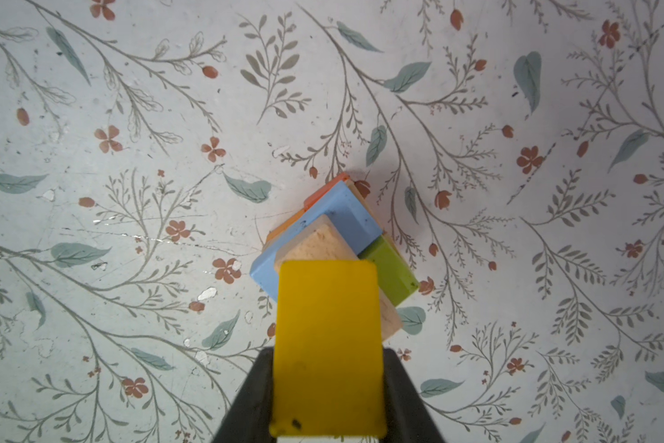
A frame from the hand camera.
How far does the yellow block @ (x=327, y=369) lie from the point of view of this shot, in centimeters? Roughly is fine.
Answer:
8 centimeters
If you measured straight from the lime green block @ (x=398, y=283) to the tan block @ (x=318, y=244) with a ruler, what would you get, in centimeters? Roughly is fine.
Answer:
5 centimeters
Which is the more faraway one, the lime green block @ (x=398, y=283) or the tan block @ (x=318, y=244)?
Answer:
The lime green block
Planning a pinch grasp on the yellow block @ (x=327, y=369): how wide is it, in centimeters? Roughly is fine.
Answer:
3 centimeters
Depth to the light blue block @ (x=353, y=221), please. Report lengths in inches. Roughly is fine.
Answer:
5 inches
